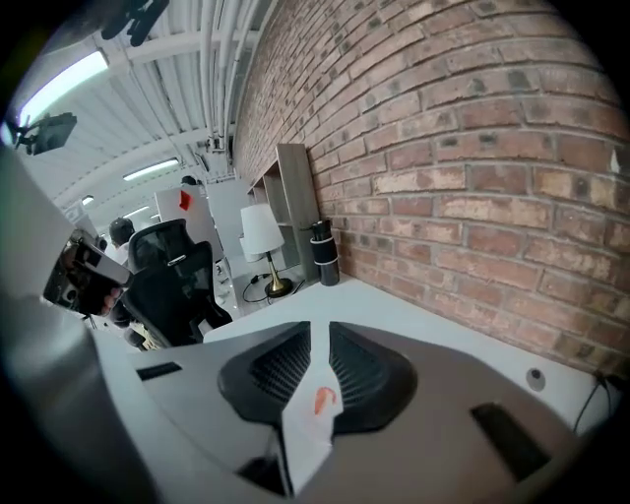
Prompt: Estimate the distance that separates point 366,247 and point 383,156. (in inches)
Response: 11.2 in

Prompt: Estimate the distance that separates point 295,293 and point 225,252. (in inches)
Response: 53.3 in

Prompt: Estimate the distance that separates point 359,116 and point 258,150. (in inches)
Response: 45.6 in

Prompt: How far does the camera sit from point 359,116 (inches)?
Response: Looks like 12.7 in.

